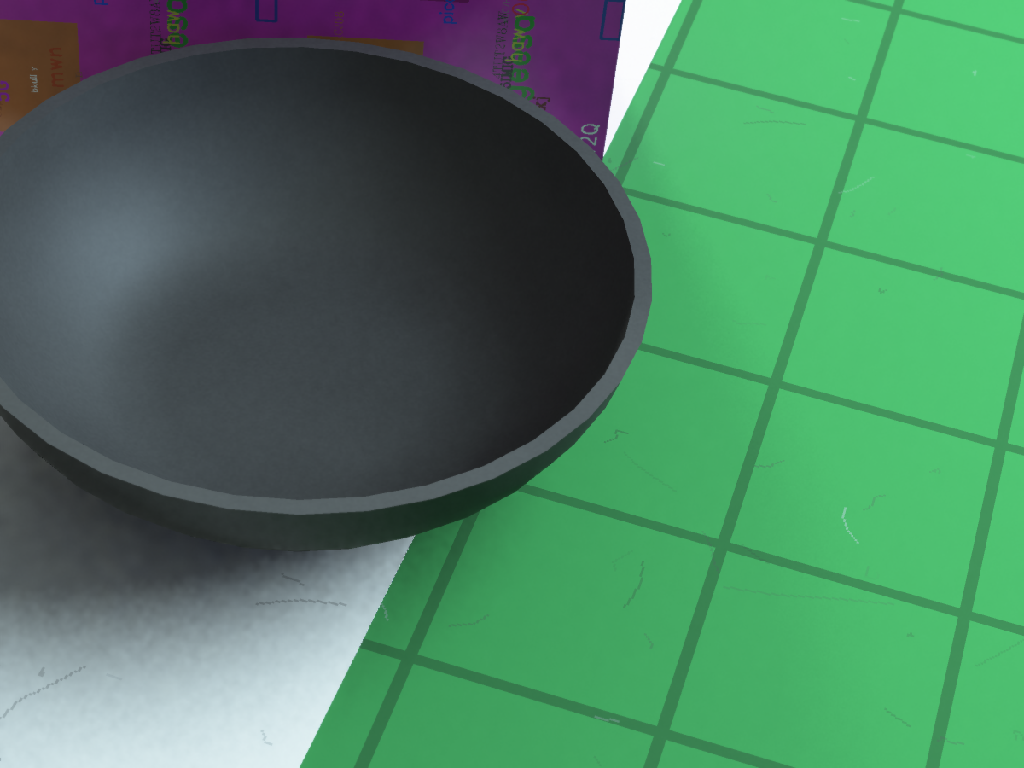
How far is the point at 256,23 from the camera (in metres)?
0.438

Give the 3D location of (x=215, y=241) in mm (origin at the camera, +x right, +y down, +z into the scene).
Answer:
(-56, -27, 433)

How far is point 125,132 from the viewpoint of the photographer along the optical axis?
42.5 cm

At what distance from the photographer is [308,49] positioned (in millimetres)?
432

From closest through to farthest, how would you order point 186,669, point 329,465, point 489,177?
point 186,669 < point 329,465 < point 489,177

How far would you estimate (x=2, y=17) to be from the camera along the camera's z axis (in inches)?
17.14

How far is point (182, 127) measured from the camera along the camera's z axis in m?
0.431

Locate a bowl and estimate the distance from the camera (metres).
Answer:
[308,290], 0.430 metres

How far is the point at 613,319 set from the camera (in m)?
0.398

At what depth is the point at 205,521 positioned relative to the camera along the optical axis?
353mm

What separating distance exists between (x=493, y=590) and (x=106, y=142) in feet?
0.371

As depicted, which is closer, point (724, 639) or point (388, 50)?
point (724, 639)

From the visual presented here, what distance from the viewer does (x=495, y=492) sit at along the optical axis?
0.363 meters

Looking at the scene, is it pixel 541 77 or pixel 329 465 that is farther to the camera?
pixel 541 77

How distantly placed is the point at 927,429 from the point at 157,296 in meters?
0.145

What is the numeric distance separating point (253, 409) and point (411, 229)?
0.052 metres

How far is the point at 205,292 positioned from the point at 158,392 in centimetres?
2.8

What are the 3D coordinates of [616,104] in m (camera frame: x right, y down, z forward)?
(0.022, -0.059, 0.486)
